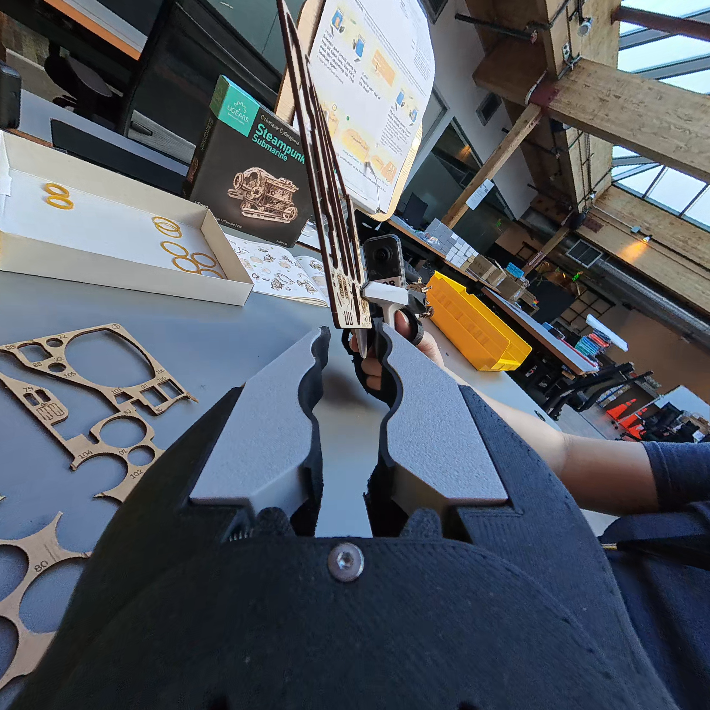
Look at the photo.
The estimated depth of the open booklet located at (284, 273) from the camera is 466 millimeters.
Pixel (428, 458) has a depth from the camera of 72 millimeters.
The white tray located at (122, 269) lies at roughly 247 millimeters from the camera.
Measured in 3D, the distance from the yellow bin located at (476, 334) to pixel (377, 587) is 749 millimeters.
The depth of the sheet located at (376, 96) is 565 millimeters.
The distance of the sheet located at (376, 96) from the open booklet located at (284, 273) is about 405 millimeters.
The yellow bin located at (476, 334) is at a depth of 731 millimeters.
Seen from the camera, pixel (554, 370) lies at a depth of 1821 millimeters.
